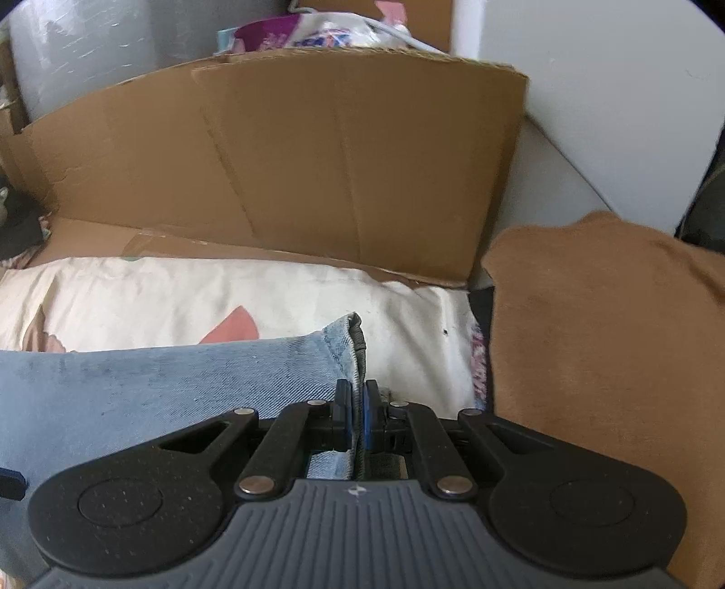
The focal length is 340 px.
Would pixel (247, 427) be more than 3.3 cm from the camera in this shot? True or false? True
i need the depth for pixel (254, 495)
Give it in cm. 5.2
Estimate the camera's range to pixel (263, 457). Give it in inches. 2.5
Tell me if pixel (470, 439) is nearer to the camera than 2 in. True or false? False
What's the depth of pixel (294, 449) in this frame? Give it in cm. 7.0
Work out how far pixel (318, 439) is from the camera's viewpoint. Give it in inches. 3.5
